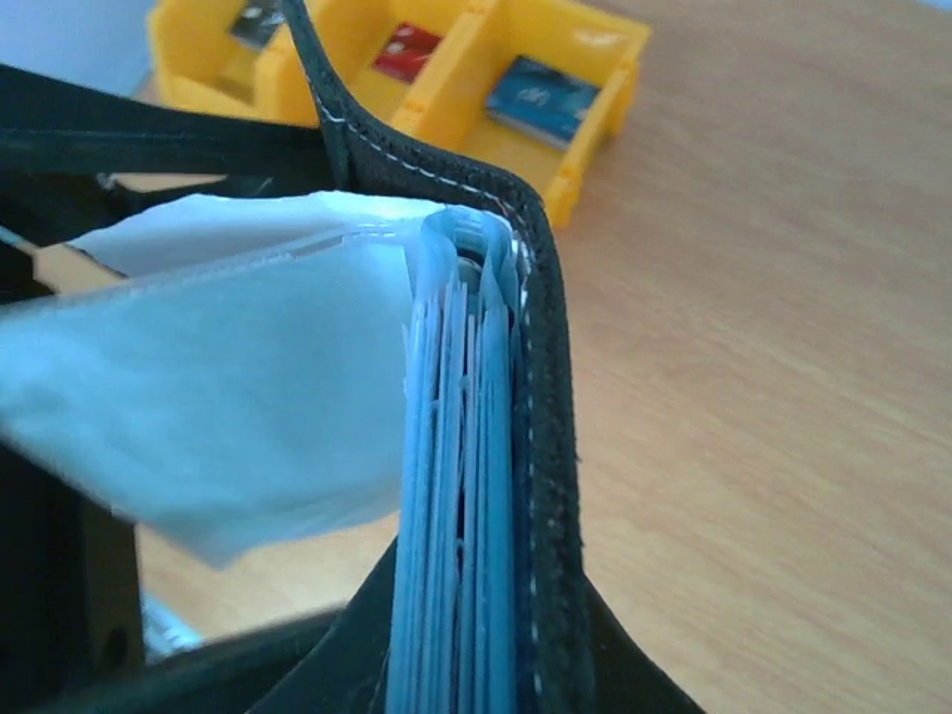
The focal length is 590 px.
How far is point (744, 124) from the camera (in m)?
0.451
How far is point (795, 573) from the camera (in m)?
0.373
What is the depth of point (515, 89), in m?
0.466
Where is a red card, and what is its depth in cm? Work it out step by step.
Position in the image: (411, 45)
Opposite edges: (391, 75), (421, 30)
Size in the image = sqrt((421 - 391)**2 + (75 - 30)**2) = 54 px
Actual size ~ 4.9 cm
Distance from the camera = focal length * actual size / size in the image = 590 * 4.9 / 54 = 53.5 cm
